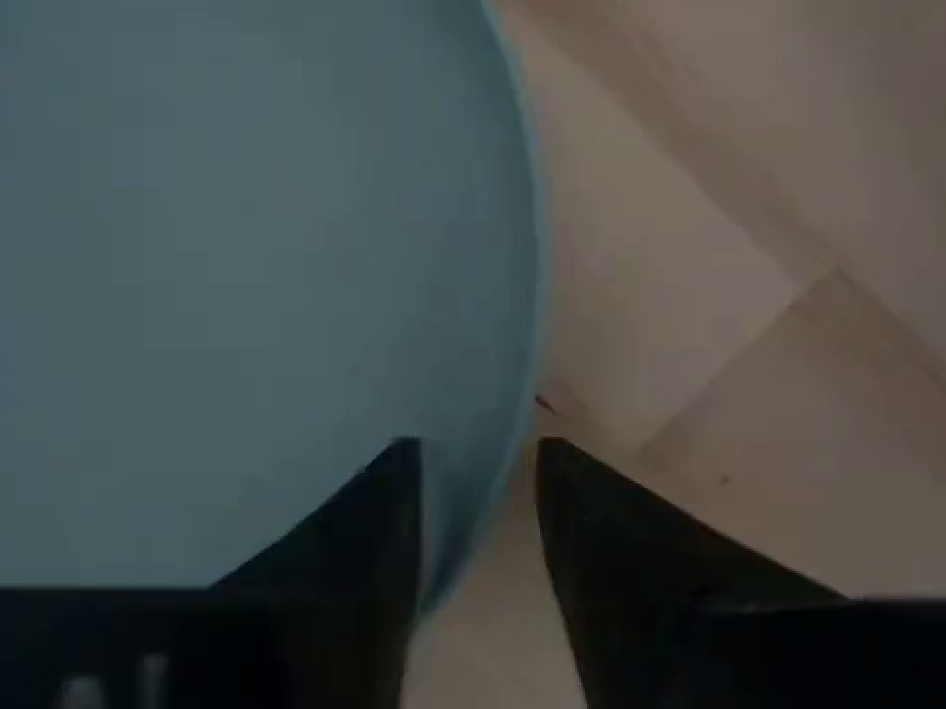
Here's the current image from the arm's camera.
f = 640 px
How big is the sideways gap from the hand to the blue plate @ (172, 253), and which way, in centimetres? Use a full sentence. The left/right gap between the gripper fingers and the blue plate measures 6.0 centimetres left.
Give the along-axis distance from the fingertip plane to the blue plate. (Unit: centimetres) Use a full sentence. The forward distance from the fingertips along the gripper's pointing direction to the blue plate is 2.5 centimetres.
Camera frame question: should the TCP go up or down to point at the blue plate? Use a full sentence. As shown by the wrist cam, the gripper reaches the blue plate in aim by moving up.
